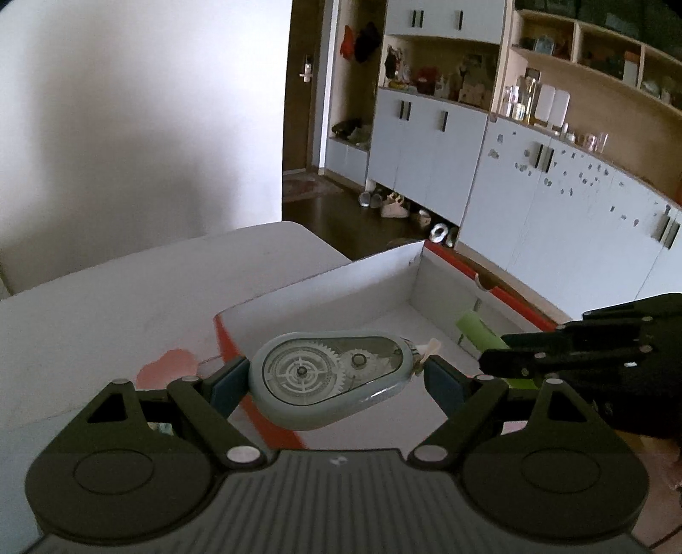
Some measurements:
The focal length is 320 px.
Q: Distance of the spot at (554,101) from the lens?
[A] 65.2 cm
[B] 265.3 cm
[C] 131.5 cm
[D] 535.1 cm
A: C
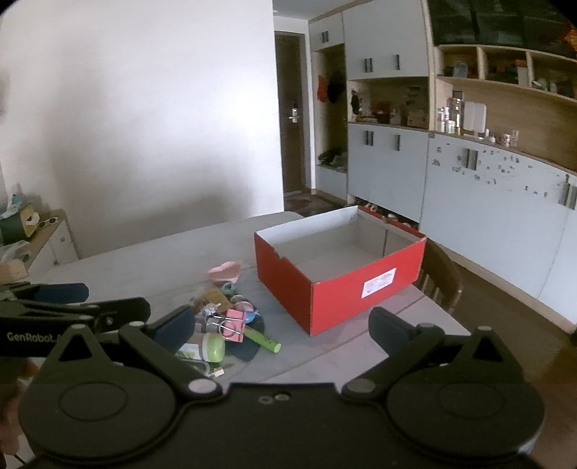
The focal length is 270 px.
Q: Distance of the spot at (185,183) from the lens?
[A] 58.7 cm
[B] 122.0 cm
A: B
